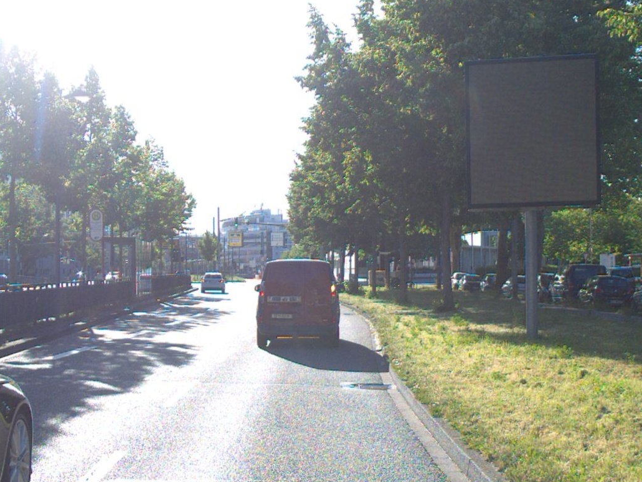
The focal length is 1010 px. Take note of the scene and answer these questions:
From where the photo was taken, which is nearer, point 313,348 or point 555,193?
point 555,193

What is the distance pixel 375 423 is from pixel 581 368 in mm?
4127

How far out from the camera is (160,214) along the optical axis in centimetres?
5316

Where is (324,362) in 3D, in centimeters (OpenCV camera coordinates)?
(7, 209, 1810)

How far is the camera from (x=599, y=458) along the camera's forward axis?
781 centimetres

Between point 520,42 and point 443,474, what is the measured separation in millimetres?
16003

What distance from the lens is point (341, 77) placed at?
34.6 metres

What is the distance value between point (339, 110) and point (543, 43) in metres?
12.3

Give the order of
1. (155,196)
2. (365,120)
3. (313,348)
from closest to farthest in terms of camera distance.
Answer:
(313,348) → (365,120) → (155,196)

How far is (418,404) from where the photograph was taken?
12.0 meters

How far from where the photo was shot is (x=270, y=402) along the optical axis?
1241cm

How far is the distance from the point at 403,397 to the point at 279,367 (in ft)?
13.6

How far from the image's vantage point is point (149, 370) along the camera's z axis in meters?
16.3

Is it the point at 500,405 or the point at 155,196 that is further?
the point at 155,196

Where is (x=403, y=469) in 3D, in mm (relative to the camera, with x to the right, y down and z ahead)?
(690, 1831, 8444)

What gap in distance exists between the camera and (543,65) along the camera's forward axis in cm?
1913

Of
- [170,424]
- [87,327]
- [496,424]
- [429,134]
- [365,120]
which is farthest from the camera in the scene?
[429,134]

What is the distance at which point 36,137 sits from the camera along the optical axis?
22776mm

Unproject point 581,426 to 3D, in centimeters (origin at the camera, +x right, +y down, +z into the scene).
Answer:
(236, 160, 914)

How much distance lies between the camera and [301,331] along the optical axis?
2012 cm

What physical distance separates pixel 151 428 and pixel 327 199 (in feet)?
141

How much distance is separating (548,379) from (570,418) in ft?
9.67

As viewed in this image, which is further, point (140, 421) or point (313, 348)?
point (313, 348)
